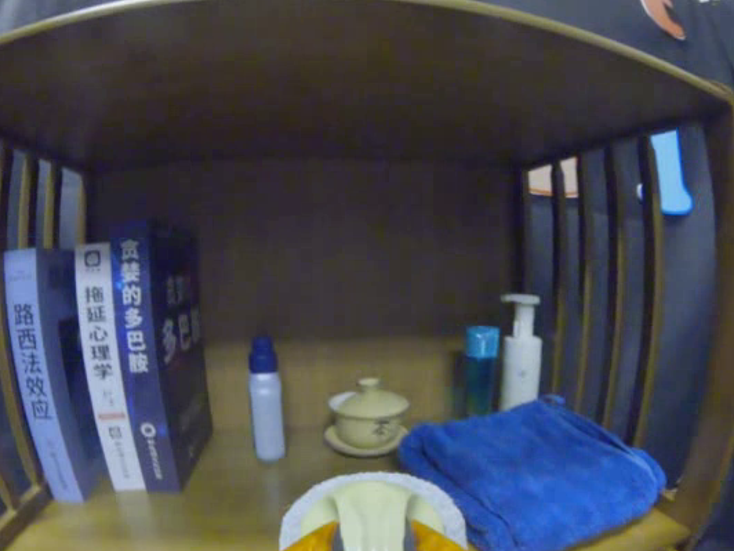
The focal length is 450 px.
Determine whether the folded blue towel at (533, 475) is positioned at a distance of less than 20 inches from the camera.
Yes.
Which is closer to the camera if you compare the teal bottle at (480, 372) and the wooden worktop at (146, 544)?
The wooden worktop.
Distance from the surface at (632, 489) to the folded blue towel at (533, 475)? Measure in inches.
Approximately 3.2 inches.
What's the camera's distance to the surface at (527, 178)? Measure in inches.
Approximately 21.2 inches.
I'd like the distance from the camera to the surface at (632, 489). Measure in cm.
Approximately 24.8 centimeters.
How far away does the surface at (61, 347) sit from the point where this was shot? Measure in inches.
Approximately 12.2 inches.
